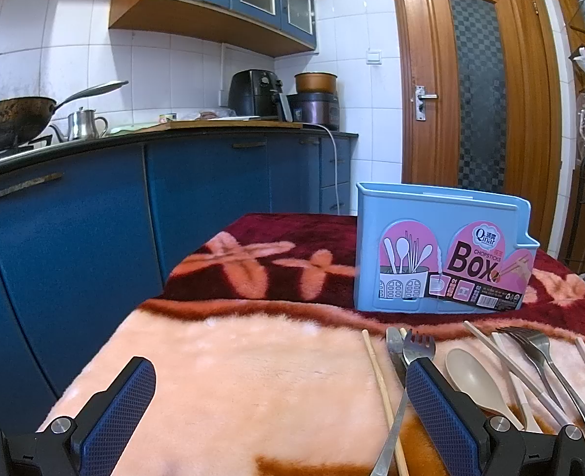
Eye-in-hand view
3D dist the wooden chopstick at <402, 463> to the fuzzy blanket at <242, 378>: 111 millimeters.
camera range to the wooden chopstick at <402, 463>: 110 millimeters.
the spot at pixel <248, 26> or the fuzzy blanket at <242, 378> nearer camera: The fuzzy blanket at <242, 378>.
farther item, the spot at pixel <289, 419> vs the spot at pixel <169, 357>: The spot at pixel <169, 357>.
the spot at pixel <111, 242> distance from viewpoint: 577 millimeters.
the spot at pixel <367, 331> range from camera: 216 millimeters.
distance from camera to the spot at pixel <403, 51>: 1253 millimeters.
